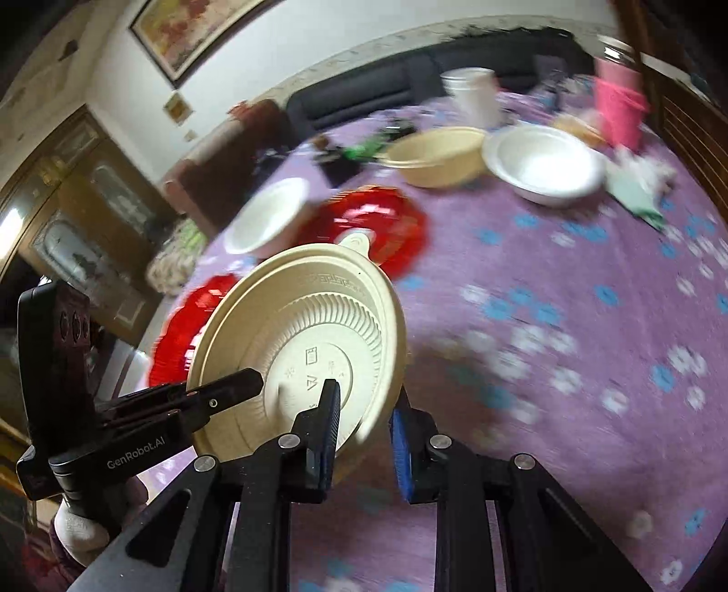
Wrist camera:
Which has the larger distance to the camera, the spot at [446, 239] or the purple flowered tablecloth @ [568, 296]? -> spot at [446, 239]
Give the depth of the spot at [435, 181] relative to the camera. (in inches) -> 11.8
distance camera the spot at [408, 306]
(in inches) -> 9.8
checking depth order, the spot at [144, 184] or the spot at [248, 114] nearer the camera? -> spot at [248, 114]
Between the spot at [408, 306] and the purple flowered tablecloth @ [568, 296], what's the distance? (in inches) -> 5.7
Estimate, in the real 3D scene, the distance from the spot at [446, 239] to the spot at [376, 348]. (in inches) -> 6.9
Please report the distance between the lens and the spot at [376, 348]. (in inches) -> 5.8
